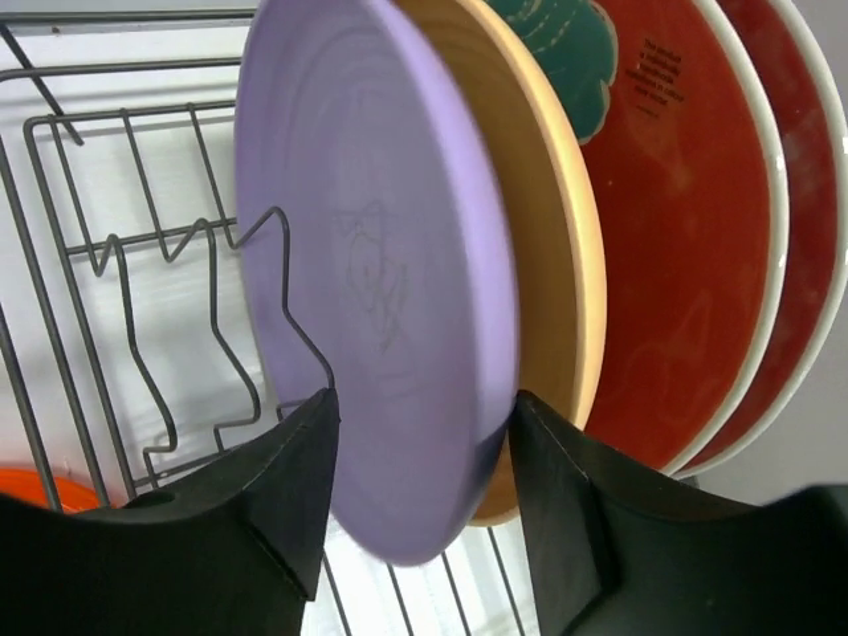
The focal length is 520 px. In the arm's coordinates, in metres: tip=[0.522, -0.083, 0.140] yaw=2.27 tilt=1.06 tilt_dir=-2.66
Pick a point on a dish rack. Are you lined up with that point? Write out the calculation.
Dish rack: pixel (481, 599)
Spot straight below the gripper: (423, 400)
Error right in the picture ≈ 0.095 m
Error up in the picture ≈ -0.114 m
Picture right, in the arm's axes = (cos(yaw), sin(yaw)) = (cos(2.27), sin(2.27)) = (-0.644, 0.765)
Picture up, in the arm's axes = (-sin(yaw), cos(yaw)) = (-0.765, -0.644)
Move = error right × picture right + error up × picture up = 0.095 × (-0.644, 0.765) + (-0.114) × (-0.765, -0.644) = (0.026, 0.146) m
New position = tip + move = (0.522, -0.083) + (0.026, 0.146) = (0.548, 0.063) m
Length of the move = √(0.026² + 0.146²) = 0.148 m
Lined up (within 0.02 m)? 0.148 ≥ 0.02, so no
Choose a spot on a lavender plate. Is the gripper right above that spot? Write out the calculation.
Lavender plate: pixel (358, 138)
Spot straight below the gripper: (423, 400)
Error right in the picture ≈ -0.020 m
Error up in the picture ≈ 0.079 m
Picture right, in the arm's axes = (cos(yaw), sin(yaw)) = (cos(2.27), sin(2.27)) = (-0.644, 0.765)
Picture up, in the arm's axes = (-sin(yaw), cos(yaw)) = (-0.765, -0.644)
Move = error right × picture right + error up × picture up = -0.020 × (-0.644, 0.765) + 0.079 × (-0.765, -0.644) = (-0.048, -0.066) m
New position = tip + move = (0.522, -0.083) + (-0.048, -0.066) = (0.474, -0.149) m
Length of the move = √((-0.048)² + (-0.066)²) = 0.082 m
Lined up (within 0.02 m)? 0.082 ≥ 0.02, so no
